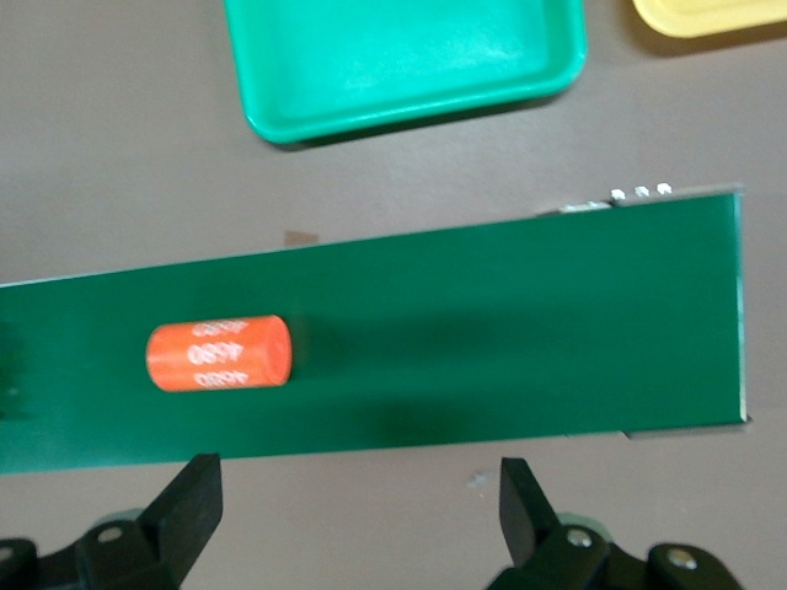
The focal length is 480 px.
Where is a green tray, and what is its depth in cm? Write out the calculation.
Location: (326, 66)
Edges: (237, 71), (578, 71)
Size in the image = 578 − 237 = 341 px
True size ≈ 24.9 cm
Depth = focal length × true size ÷ size in the image = 480 × 24.9 ÷ 341 = 35.0 cm
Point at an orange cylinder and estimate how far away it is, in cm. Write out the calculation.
Location: (239, 353)
Edges: (146, 359), (291, 349)
Size in the image = √((291 − 146)² + (359 − 349)²) = 145 px
True size ≈ 9.1 cm
Depth = focal length × true size ÷ size in the image = 480 × 9.1 ÷ 145 = 30.1 cm
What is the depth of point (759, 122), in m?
0.344
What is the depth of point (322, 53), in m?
0.370
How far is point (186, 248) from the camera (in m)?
0.408
